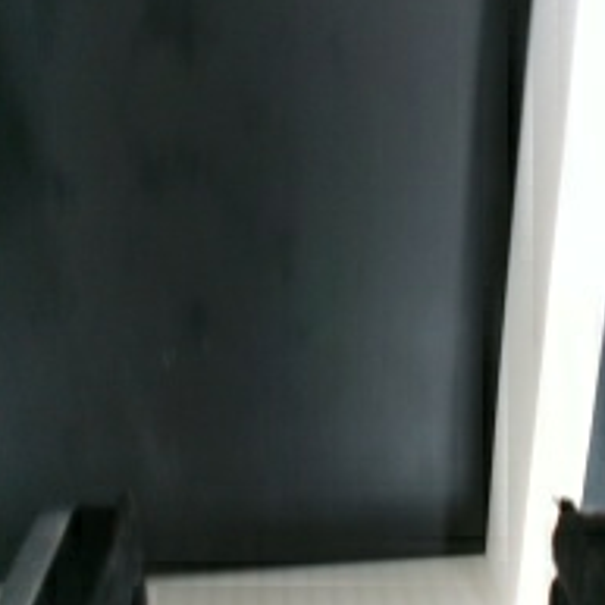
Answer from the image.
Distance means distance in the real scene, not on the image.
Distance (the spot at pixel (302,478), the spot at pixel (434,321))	0.066 m
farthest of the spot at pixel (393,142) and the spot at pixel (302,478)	the spot at pixel (302,478)
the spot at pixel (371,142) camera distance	0.181 m
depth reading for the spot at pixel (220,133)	0.178 m
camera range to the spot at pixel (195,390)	0.199 m
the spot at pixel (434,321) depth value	0.198 m
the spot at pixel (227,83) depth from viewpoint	0.174 m
